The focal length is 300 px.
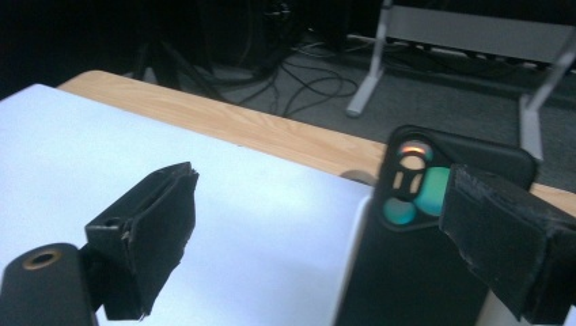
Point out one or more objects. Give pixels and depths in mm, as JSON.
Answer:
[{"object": "phone", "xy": [406, 265], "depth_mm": 186}]

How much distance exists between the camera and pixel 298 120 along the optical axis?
1435 mm

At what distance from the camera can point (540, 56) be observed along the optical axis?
126.9 centimetres

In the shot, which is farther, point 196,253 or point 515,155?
point 196,253

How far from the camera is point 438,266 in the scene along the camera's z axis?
0.18 m

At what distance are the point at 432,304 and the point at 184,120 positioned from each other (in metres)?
0.39

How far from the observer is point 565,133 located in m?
1.32

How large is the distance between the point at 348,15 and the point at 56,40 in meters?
1.26

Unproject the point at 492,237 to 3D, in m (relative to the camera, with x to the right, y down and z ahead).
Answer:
(0.051, 0.019, 0.073)

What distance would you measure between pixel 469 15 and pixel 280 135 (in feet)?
4.29

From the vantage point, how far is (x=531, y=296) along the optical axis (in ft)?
0.21

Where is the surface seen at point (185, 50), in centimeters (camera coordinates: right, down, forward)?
(-49.7, -54.3, 143.6)

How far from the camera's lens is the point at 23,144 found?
387 mm

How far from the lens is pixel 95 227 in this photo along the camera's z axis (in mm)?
61

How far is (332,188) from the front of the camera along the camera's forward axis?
1.070 ft

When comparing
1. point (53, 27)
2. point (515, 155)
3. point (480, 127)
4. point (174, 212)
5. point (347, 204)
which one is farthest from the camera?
point (480, 127)

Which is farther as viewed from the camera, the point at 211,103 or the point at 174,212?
the point at 211,103

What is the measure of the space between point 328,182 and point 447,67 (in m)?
1.77
